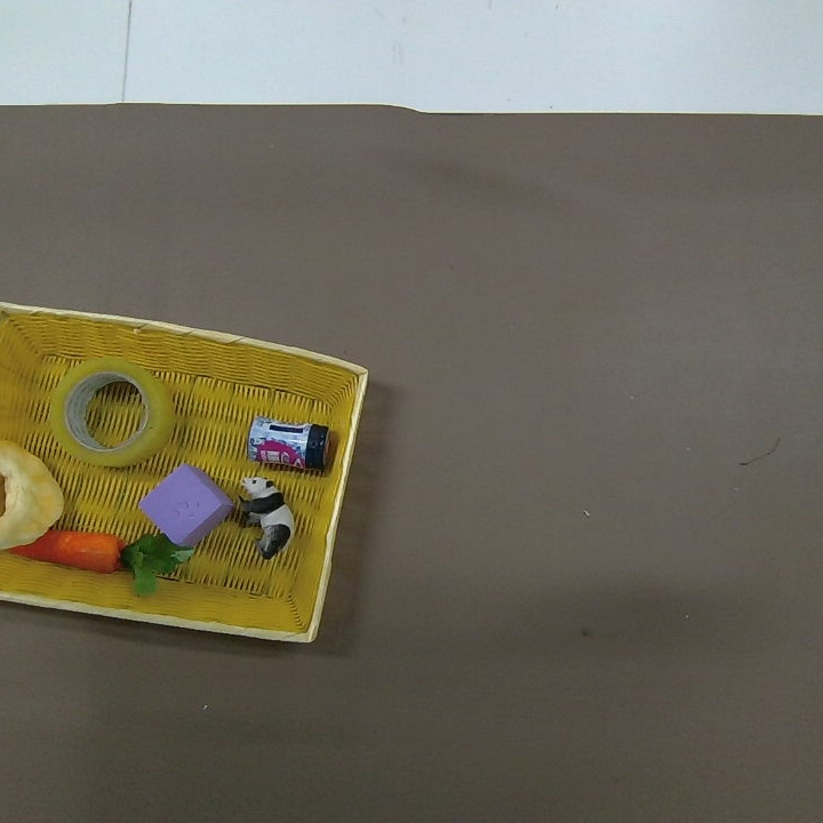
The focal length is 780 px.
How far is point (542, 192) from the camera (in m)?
0.917
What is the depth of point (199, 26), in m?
0.944
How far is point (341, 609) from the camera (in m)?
0.850
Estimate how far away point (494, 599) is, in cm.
85.6
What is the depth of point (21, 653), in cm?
82.5
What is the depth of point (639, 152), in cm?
92.8
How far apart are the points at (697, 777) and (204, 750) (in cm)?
52.2
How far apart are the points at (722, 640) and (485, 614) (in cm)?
26.0
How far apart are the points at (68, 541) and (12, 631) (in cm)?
11.9
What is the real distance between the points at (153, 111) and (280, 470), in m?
0.456
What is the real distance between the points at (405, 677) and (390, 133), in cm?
61.7
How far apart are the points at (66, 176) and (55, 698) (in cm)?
58.8
